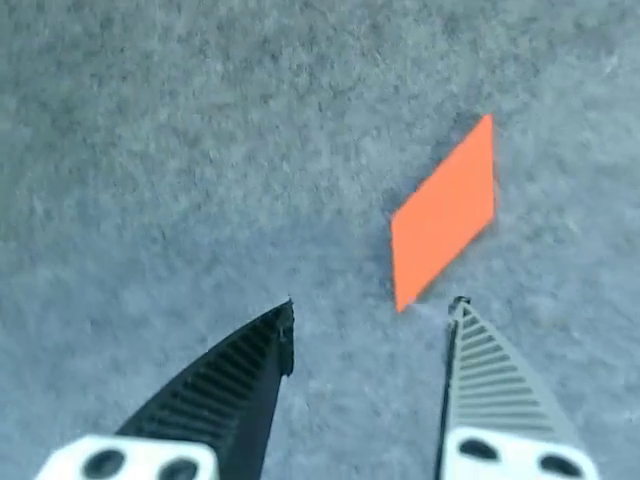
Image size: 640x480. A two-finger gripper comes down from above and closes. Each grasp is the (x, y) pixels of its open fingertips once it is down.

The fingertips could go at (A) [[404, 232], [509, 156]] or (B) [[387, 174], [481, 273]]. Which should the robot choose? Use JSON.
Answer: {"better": "B", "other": "finger_hits_object"}

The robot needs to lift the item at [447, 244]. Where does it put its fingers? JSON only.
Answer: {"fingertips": [[390, 173], [491, 259]]}

